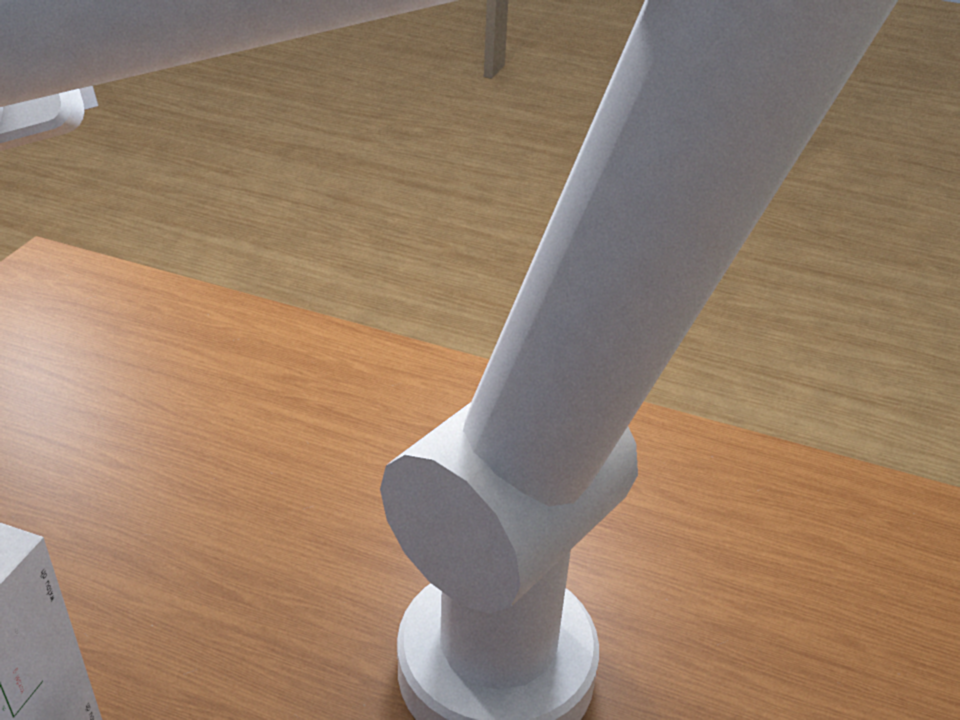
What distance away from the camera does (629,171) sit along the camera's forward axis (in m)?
0.384

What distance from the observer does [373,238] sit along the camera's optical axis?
8.885ft

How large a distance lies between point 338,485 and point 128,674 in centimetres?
20.8

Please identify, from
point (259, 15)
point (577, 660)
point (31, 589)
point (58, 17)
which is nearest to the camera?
point (259, 15)

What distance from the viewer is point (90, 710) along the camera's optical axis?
2.072 ft

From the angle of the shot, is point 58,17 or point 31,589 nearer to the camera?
point 58,17

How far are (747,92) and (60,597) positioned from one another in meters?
0.443

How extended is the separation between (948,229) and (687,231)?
9.002 feet

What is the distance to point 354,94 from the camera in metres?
3.365

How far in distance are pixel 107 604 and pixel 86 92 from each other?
0.351 m

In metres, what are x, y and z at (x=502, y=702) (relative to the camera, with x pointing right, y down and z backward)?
(0.013, 0.204, -0.634)

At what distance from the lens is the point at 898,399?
7.496 feet

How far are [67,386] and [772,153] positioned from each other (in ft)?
2.297

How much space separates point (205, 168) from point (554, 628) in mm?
2556

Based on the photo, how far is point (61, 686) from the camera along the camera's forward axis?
59.5 centimetres

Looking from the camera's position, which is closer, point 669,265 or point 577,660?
point 669,265

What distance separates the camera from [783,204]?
292.2 centimetres

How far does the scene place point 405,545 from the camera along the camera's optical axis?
58.6 centimetres

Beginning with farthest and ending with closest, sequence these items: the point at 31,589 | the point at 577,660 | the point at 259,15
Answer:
1. the point at 577,660
2. the point at 31,589
3. the point at 259,15

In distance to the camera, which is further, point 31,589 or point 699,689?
point 699,689

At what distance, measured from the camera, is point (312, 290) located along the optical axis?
8.266ft

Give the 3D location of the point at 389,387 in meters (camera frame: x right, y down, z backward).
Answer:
(-0.077, 0.024, -0.911)

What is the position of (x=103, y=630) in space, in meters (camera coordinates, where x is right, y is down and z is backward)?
(-0.250, 0.179, -0.706)
